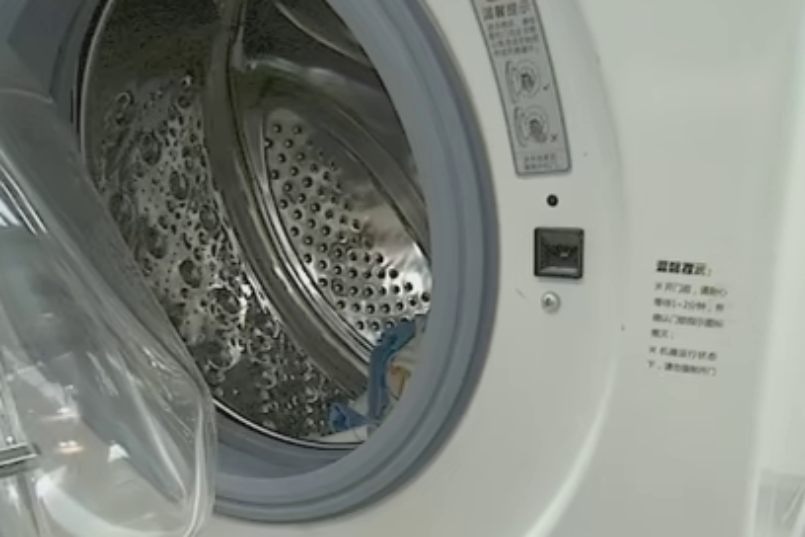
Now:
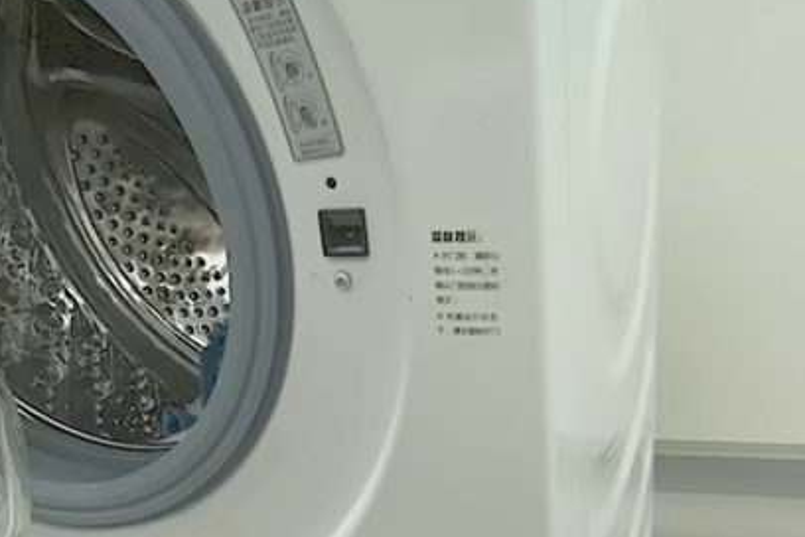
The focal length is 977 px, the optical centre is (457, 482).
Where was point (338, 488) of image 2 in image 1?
[514, 512]
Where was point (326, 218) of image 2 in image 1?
[542, 236]
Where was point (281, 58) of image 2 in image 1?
[517, 67]
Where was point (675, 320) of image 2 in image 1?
out of view
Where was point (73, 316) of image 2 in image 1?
[250, 303]
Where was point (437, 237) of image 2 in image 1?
[662, 267]
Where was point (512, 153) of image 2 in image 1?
[758, 183]
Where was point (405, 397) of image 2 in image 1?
[602, 428]
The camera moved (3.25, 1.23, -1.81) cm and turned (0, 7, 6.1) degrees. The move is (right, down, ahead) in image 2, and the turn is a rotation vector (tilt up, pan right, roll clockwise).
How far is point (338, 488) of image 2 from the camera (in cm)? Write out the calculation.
Match in image 1: (514, 512)
Lens distortion: small
With the camera's turn undone = (514, 512) rotated by (0, -7, -6.1) degrees = (398, 512)
Parallax in x = 398 - 338 = 60 px
Pixels from centre = 398 - 457 = -59 px
Depth = (focal length * move right - pixels from centre * move ahead) / parallax = (977 * 3.25 - (-59) * (-1.81)) / 60 = (3175.25 - 106.79) / 60 = 3068.46 / 60 = 51.1 cm
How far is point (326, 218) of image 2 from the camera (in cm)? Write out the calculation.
Match in image 1: (542, 236)
Lens distortion: small
With the camera's turn undone = (542, 236) rotated by (0, -7, -6.1) degrees = (396, 235)
Parallax in x = 396 - 326 = 70 px
Pixels from centre = 396 - 457 = -61 px
Depth = (focal length * move right - pixels from centre * move ahead) / parallax = (977 * 3.25 - (-61) * (-1.81)) / 70 = (3175.25 - 110.41) / 70 = 3064.84 / 70 = 43.8 cm
